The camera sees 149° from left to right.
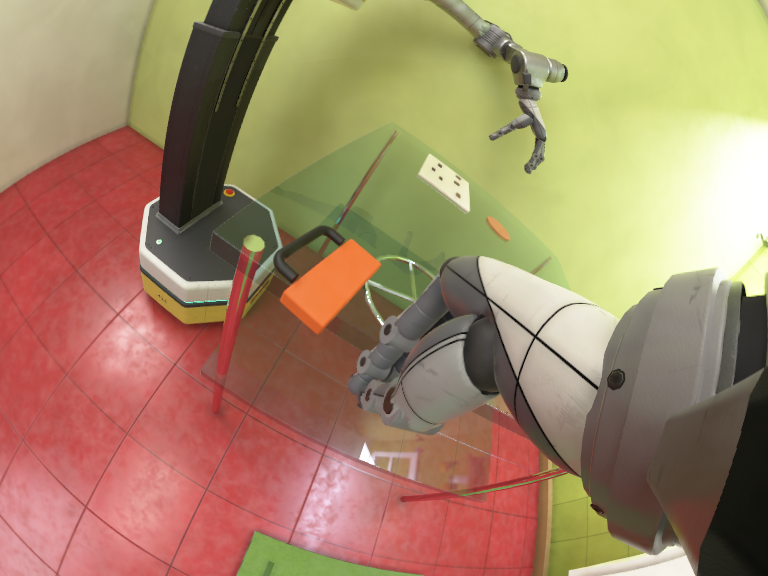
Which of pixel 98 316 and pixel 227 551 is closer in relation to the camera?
pixel 227 551

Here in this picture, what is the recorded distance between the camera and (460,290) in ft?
0.353

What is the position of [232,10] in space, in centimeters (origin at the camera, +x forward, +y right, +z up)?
(37.3, -33.1, 60.6)

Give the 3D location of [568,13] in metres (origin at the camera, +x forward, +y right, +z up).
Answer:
(0.551, 0.643, 0.956)

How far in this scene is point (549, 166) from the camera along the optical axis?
37.20 inches

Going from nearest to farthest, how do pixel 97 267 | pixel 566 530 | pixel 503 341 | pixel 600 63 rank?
pixel 503 341 → pixel 600 63 → pixel 97 267 → pixel 566 530

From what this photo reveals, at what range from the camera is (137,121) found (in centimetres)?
117.6

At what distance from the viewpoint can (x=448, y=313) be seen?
6.29 inches

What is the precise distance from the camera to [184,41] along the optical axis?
85.1cm

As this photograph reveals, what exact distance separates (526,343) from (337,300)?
0.762 ft

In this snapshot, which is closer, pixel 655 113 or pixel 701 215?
pixel 655 113

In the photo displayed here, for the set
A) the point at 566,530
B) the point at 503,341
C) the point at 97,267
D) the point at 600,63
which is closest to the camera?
the point at 503,341

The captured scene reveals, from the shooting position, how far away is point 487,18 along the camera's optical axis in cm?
66.5

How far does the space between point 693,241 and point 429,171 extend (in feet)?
4.637

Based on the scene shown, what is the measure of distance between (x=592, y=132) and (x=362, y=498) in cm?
159.3

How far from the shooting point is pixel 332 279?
0.296 meters

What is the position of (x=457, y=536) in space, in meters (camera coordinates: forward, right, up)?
(0.906, 0.312, -1.053)

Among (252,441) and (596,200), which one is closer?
(252,441)

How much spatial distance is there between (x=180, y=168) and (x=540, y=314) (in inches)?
36.12

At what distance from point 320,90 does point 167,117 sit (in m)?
0.998

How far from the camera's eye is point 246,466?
739mm

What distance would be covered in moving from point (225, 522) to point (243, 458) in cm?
22.8

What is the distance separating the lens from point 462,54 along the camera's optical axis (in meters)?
0.779
